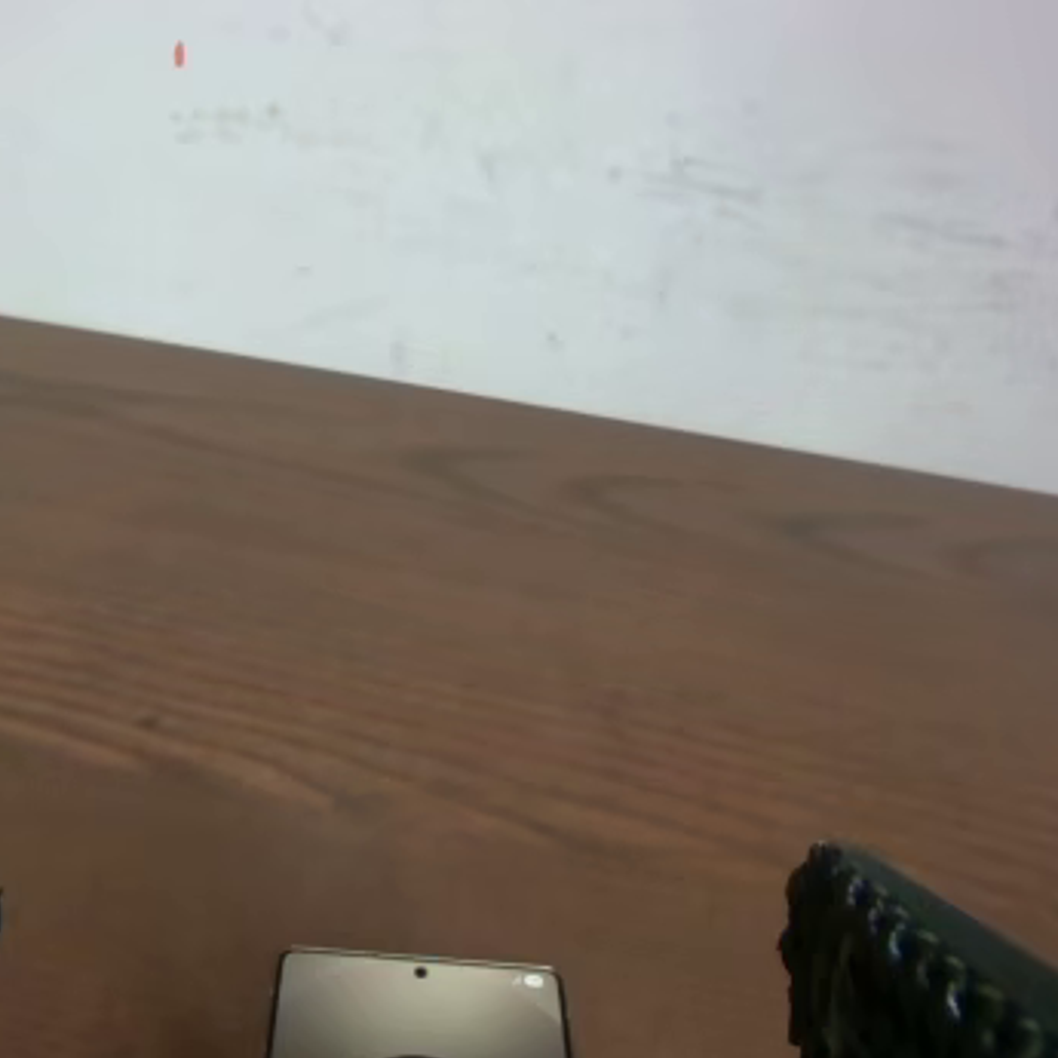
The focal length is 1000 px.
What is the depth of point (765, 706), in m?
0.390
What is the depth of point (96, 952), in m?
0.264
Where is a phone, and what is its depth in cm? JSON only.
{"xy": [400, 1025], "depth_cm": 24.7}
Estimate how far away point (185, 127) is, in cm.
55.2
